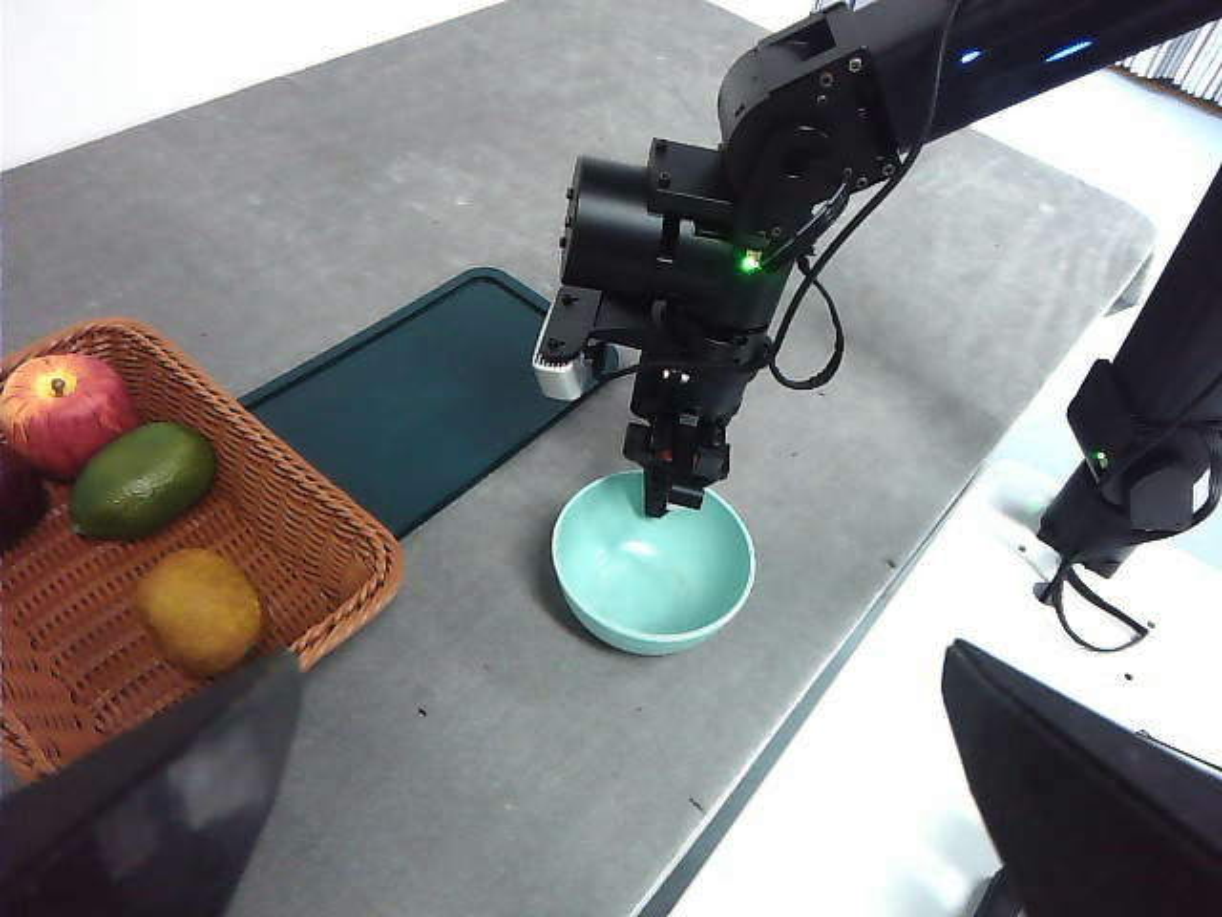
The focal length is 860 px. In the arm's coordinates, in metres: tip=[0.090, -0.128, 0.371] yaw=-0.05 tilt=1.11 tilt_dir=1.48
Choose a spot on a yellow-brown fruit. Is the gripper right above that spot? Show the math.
Yellow-brown fruit: pixel (201, 608)
Going straight down, the gripper lands: below the picture
Error right in the picture: about -0.199 m
Error up in the picture: about 0.190 m
Picture right, in the arm's axes = (cos(yaw), sin(yaw)) = (cos(-0.05), sin(-0.05)) = (0.999, -0.050)
Picture up, in the arm's axes = (-sin(yaw), cos(yaw)) = (0.050, 0.999)
Move = error right * picture right + error up * picture up = -0.199 * (0.999, -0.050) + 0.190 * (0.050, 0.999) = (-0.189, 0.200) m
Target = tip + move = (0.090, -0.128) + (-0.189, 0.200) = (-0.099, 0.072) m
Length of the move = sqrt((-0.189)^2 + 0.200^2) = 0.275 m
Lined up (within 0.02 m)? 0.275 >= 0.02, so no
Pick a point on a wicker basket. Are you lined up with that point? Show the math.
Wicker basket: pixel (327, 554)
Going straight down, the gripper lands: below the picture
Error right in the picture: about -0.151 m
Error up in the picture: about 0.243 m
Picture right, in the arm's axes = (cos(yaw), sin(yaw)) = (cos(-0.05), sin(-0.05)) = (0.999, -0.050)
Picture up, in the arm's axes = (-sin(yaw), cos(yaw)) = (0.050, 0.999)
Move = error right * picture right + error up * picture up = -0.151 * (0.999, -0.050) + 0.243 * (0.050, 0.999) = (-0.139, 0.250) m
Target = tip + move = (0.090, -0.128) + (-0.139, 0.250) = (-0.049, 0.122) m
Length of the move = sqrt((-0.139)^2 + 0.250^2) = 0.286 m
Lined up (within 0.02 m)? 0.286 >= 0.02, so no
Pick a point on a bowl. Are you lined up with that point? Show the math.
Bowl: pixel (653, 566)
Going straight down, the gripper lands: below the picture
Error right in the picture: about 0.043 m
Error up in the picture: about 0.269 m
Picture right, in the arm's axes = (cos(yaw), sin(yaw)) = (cos(-0.05), sin(-0.05)) = (0.999, -0.050)
Picture up, in the arm's axes = (-sin(yaw), cos(yaw)) = (0.050, 0.999)
Move = error right * picture right + error up * picture up = 0.043 * (0.999, -0.050) + 0.269 * (0.050, 0.999) = (0.056, 0.267) m
Target = tip + move = (0.090, -0.128) + (0.056, 0.267) = (0.146, 0.139) m
Length of the move = sqrt(0.056^2 + 0.267^2) = 0.273 m
Lined up (within 0.02 m)? 0.273 >= 0.02, so no
